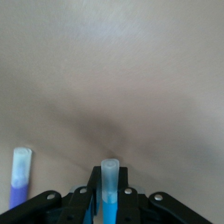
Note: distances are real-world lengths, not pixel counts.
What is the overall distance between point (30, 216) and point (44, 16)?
145 millimetres

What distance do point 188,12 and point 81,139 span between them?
0.459 feet

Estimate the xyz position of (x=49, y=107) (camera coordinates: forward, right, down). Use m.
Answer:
(0.168, -0.057, -0.004)

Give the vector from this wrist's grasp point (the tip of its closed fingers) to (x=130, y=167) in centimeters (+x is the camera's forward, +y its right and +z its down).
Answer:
(0.7, 1.8, -0.8)

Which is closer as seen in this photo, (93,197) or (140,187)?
(93,197)

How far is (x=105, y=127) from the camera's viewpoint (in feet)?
0.54

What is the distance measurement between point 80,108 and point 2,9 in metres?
0.10

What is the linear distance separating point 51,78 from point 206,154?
0.509ft

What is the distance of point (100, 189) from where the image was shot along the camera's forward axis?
150mm

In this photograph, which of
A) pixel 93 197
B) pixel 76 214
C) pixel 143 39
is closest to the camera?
pixel 76 214

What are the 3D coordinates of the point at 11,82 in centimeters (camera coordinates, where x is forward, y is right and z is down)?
(16.8, -9.0, -2.6)

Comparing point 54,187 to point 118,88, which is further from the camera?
point 54,187

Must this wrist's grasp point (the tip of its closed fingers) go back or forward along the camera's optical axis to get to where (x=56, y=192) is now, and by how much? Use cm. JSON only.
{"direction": "back", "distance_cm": 4.6}

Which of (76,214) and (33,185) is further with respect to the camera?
(33,185)

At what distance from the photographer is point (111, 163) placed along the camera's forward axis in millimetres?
161

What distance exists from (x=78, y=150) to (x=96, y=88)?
62 millimetres

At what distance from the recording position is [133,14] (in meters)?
0.14

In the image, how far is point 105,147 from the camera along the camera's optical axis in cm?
17.0

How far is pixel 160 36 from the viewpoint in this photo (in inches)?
5.62

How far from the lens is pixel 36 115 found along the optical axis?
0.17m

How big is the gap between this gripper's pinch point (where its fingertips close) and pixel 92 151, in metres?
0.03

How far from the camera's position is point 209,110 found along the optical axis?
15.0 cm

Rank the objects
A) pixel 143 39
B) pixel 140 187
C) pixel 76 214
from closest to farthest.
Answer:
1. pixel 76 214
2. pixel 143 39
3. pixel 140 187

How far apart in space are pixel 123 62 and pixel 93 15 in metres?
0.04

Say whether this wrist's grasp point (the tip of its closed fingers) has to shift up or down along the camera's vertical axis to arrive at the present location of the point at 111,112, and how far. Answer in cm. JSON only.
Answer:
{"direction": "up", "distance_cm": 6.0}

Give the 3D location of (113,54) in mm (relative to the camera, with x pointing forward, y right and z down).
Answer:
(151, 2, -48)

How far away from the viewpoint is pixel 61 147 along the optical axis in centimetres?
17.6
